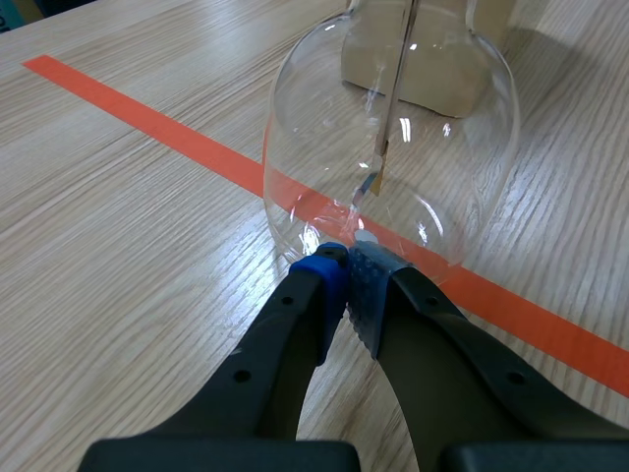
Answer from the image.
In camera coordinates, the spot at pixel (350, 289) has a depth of 14.8 centimetres.
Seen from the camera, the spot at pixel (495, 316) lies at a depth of 16.3 centimetres.
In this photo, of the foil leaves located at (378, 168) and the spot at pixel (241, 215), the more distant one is the foil leaves located at (378, 168).
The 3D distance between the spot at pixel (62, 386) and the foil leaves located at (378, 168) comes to 20.3 centimetres.
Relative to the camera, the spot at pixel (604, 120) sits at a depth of 25.6 centimetres.
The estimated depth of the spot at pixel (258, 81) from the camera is 27.4 centimetres.
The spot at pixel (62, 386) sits 14.0 centimetres from the camera.
